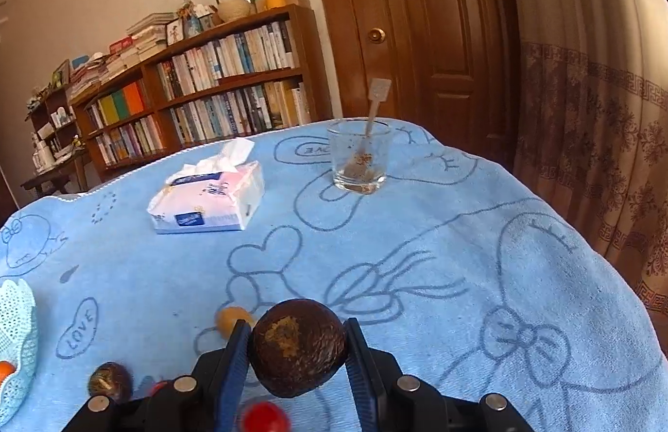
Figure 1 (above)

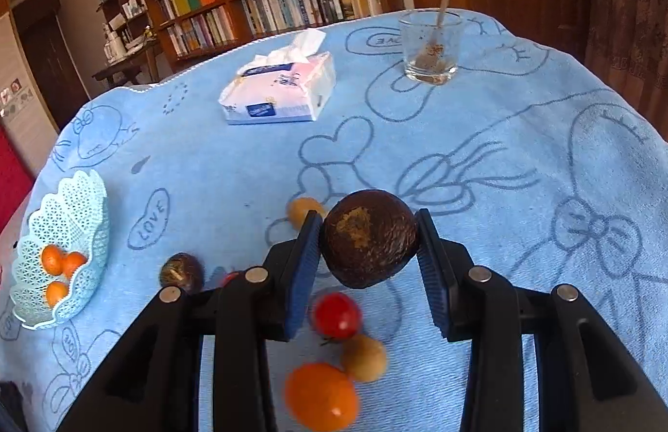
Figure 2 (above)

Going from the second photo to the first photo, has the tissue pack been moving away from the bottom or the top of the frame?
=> the top
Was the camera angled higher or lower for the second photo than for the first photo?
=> lower
